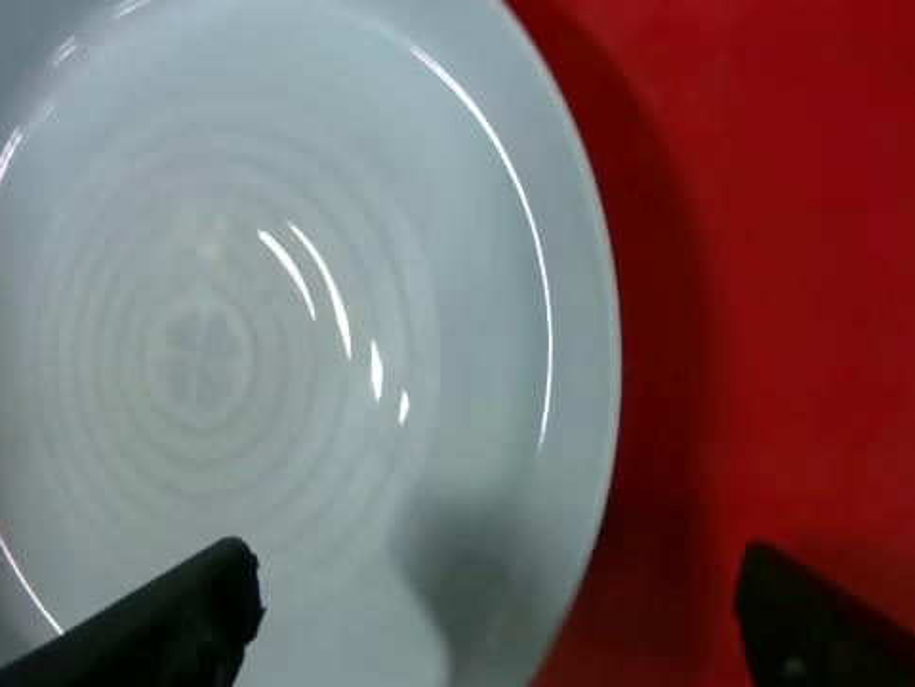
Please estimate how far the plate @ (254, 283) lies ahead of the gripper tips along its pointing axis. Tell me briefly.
Something like 0.053 metres.
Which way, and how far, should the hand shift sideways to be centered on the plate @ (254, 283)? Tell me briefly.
Something like 0.052 metres left.
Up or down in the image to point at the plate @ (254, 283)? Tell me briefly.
Up in the wrist-cam view.
